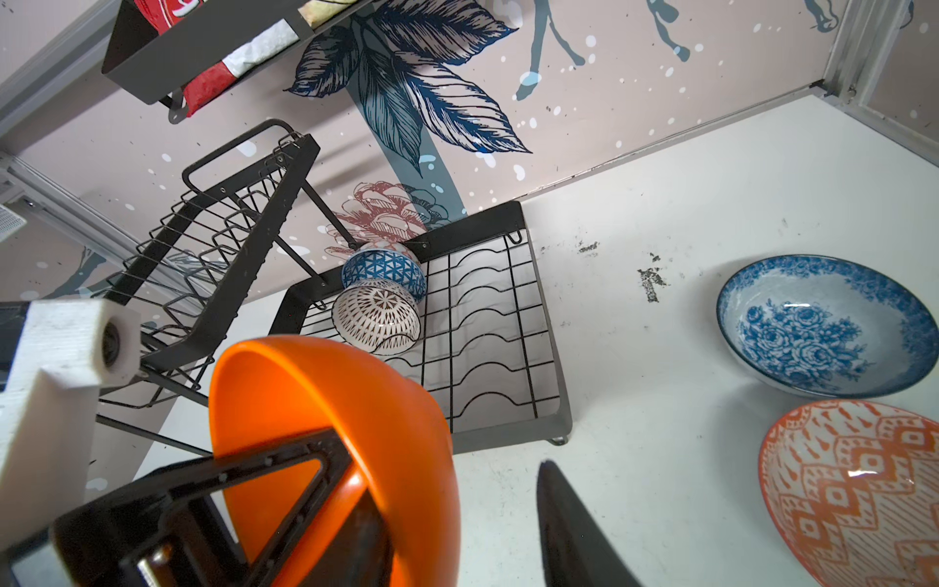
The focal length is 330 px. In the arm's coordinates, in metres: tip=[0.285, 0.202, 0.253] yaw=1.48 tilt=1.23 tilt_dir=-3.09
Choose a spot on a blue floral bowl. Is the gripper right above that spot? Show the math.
Blue floral bowl: at (813, 326)
Spot straight below the gripper: (581, 560)
Error right in the picture ≈ 0.231 m
Error up in the picture ≈ 0.138 m
Picture right, in the arm's axes = (cos(yaw), sin(yaw)) = (cos(1.48), sin(1.48)) = (0.091, 0.996)
Picture up, in the arm's axes = (-sin(yaw), cos(yaw)) = (-0.996, 0.091)
Move = error right × picture right + error up × picture up = 0.231 × (0.091, 0.996) + 0.138 × (-0.996, 0.091) = (-0.116, 0.243) m
New position = tip + move = (0.285, 0.202) + (-0.116, 0.243) = (0.169, 0.445) m
Length of the move = √((-0.116)² + 0.243²) = 0.269 m
Lined up (within 0.02 m)? 0.269 ≥ 0.02, so no
